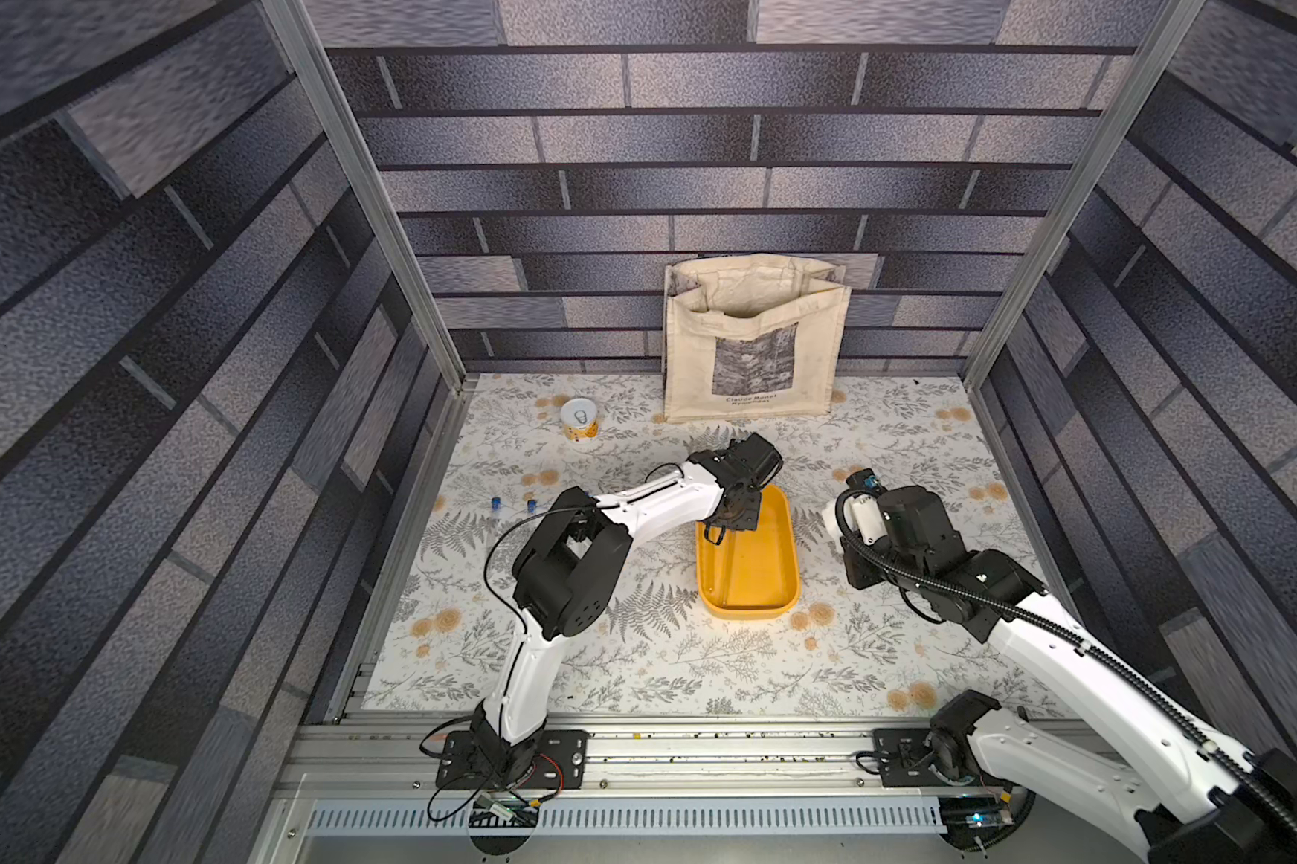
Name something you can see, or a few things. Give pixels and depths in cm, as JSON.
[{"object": "beige canvas tote bag", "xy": [752, 335], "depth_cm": 95.0}]
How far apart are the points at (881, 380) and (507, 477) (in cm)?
84.3
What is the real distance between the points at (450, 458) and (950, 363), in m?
1.13
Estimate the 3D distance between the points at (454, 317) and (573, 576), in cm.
81.9
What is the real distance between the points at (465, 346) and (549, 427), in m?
0.28
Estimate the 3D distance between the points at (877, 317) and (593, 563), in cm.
89.2
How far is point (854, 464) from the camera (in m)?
1.08
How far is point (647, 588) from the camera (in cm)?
91.8
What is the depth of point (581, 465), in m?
1.08
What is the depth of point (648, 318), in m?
1.17
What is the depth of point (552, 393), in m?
1.21
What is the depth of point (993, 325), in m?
1.14
